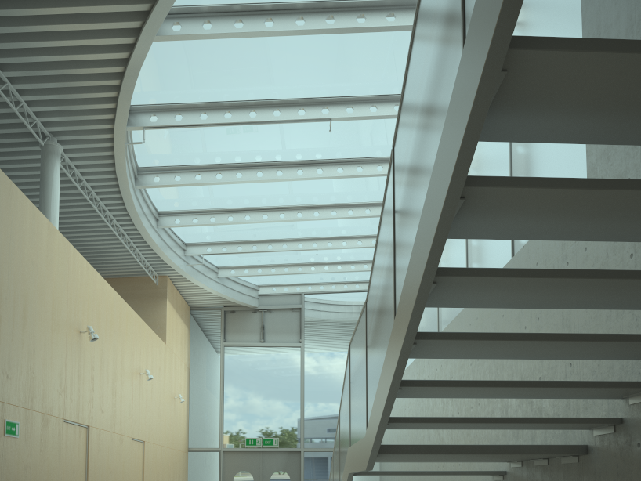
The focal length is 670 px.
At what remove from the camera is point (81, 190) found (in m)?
9.34

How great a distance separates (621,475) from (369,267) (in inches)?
458

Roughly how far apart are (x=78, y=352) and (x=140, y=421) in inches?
130

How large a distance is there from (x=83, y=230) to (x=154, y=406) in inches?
131

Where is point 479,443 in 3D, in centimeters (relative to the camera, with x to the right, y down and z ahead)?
(179, 221, 712)

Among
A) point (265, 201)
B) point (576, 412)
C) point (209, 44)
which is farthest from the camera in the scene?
point (265, 201)

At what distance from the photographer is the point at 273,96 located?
29.0 ft

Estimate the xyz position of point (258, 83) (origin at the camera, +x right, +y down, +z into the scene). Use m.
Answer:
(-0.71, -1.74, 8.56)

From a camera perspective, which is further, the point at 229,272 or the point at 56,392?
the point at 229,272

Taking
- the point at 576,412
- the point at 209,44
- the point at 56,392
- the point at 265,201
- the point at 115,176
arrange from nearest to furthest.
the point at 576,412
the point at 56,392
the point at 209,44
the point at 115,176
the point at 265,201

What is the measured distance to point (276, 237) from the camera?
1369 cm

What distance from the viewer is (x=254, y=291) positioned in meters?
16.9

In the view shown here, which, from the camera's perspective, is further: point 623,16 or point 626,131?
point 623,16

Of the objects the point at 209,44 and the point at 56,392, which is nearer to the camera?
the point at 56,392

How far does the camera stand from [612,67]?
2052 mm

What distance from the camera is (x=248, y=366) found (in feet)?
53.6

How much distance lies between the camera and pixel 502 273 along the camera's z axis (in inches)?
110

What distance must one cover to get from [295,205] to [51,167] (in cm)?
480

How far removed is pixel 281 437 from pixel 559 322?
1164cm

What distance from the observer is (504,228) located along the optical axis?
2724 mm

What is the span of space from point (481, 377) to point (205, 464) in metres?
10.1

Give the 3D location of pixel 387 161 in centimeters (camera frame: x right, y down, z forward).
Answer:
(101, -112, 1071)

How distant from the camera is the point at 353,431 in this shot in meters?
5.82
